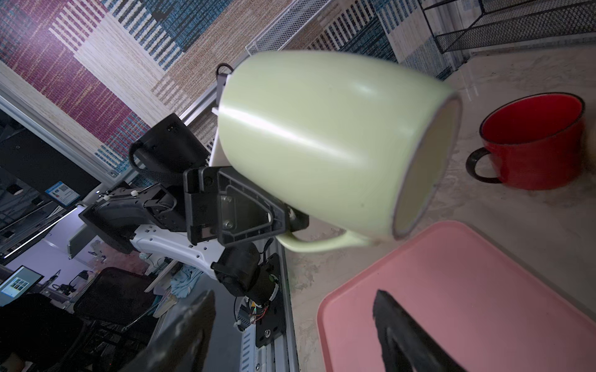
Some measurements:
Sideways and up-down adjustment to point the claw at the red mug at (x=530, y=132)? Approximately 34.2 centimeters right and 1.4 centimeters up.
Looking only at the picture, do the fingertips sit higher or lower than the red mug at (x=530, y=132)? In the picture, the fingertips appear lower than the red mug at (x=530, y=132).
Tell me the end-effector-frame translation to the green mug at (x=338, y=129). Shift 1.8 centimeters right, 6.8 centimeters up and 1.9 centimeters forward.
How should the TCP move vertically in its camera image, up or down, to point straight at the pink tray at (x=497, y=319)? Direction: down.
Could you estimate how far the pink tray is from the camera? Maybe 22.4 centimeters.
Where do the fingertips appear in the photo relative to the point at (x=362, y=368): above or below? In the photo, the fingertips are above the point at (x=362, y=368).
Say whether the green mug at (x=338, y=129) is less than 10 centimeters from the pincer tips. Yes
